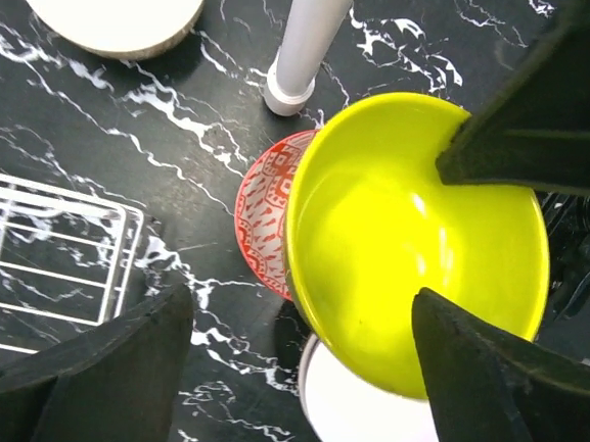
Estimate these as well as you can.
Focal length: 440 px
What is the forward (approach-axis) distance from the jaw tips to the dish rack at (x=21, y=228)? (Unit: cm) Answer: 13 cm
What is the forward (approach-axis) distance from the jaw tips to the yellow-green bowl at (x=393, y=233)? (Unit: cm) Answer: 5 cm
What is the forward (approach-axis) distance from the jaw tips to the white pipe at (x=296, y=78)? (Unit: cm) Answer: 17 cm
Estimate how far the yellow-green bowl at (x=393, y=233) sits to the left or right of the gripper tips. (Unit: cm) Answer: 4 cm right
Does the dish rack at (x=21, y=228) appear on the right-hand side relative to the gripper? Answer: No
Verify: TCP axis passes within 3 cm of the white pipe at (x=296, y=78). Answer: Yes
